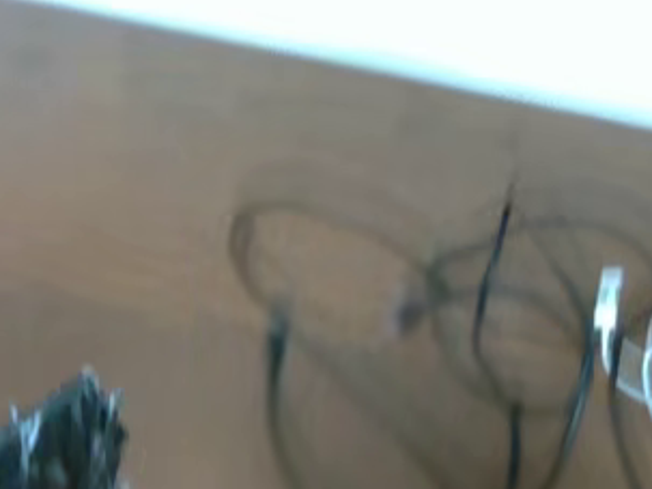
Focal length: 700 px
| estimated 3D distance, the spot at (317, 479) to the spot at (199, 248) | 179 mm |
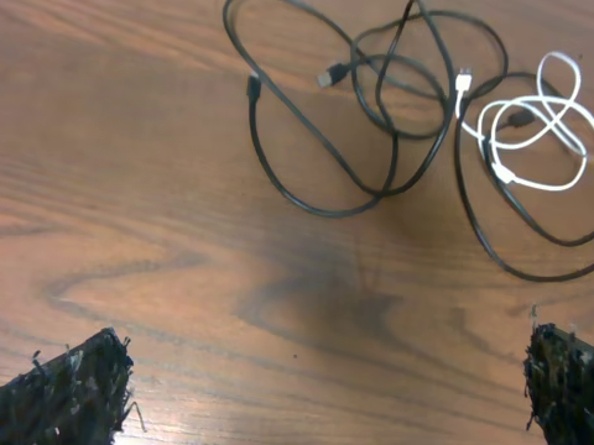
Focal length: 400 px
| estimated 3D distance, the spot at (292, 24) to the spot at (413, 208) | 231 mm |
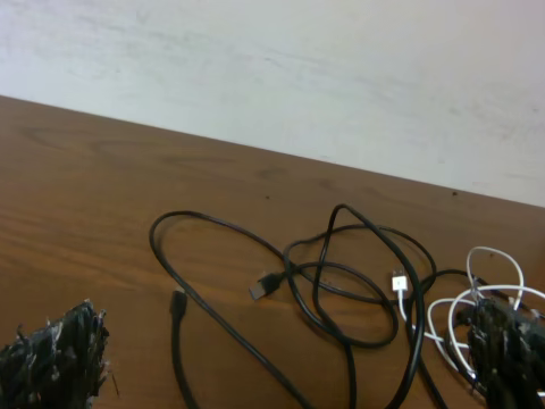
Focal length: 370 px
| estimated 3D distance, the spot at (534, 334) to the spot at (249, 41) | 542 mm |
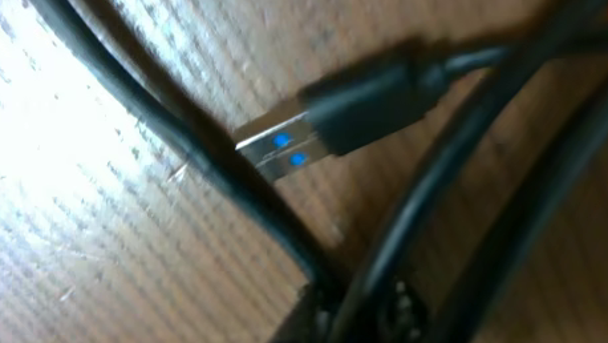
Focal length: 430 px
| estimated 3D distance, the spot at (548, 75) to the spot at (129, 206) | 84 mm |
